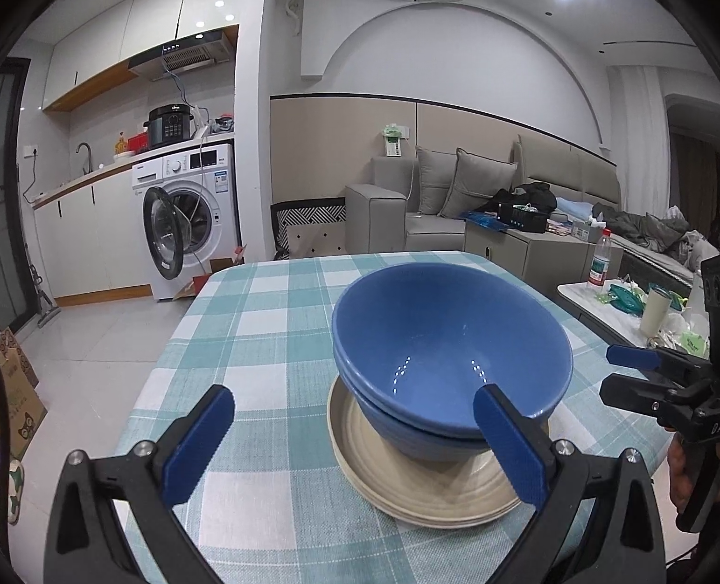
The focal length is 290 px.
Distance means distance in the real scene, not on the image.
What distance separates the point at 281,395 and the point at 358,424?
10.0 centimetres

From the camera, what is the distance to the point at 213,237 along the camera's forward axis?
4.477 feet

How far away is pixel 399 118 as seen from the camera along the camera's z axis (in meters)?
1.765

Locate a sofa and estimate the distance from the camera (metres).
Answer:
(436,225), 1.505 metres

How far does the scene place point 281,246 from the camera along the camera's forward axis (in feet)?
6.525

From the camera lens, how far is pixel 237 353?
0.345 metres

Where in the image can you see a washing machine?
(189, 217)

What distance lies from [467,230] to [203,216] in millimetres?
1302

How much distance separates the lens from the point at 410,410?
0.121m

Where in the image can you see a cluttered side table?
(637, 301)

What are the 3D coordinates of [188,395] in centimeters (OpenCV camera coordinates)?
(-19.3, 11.5, 26.4)

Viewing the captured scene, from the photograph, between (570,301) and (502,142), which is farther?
(502,142)

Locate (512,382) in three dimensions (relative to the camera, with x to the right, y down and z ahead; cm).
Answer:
(11.8, 6.8, 19.0)

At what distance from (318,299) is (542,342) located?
1.229 ft

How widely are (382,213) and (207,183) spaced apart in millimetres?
895

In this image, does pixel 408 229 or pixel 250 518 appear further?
pixel 408 229

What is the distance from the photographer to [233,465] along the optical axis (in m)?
0.195

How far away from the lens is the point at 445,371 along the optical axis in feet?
0.771

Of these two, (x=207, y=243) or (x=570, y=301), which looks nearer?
(x=570, y=301)

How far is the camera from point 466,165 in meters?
1.467
